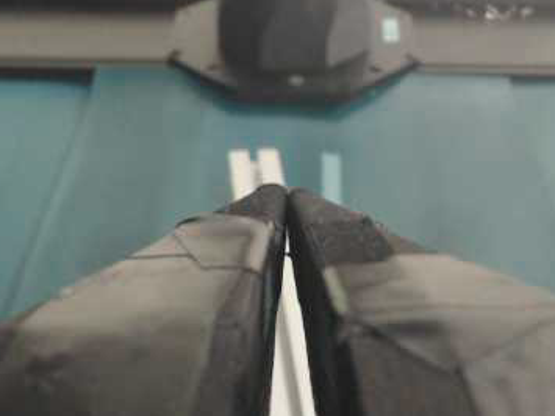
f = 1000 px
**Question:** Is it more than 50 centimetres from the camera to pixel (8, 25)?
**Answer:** yes

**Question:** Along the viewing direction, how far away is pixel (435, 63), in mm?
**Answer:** about 759 millimetres

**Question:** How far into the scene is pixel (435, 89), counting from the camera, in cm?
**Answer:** about 74.1 centimetres

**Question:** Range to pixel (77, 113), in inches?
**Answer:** about 28.5 inches

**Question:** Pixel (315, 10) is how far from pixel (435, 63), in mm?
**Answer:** about 117 millimetres

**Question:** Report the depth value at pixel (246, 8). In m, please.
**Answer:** about 0.702 metres

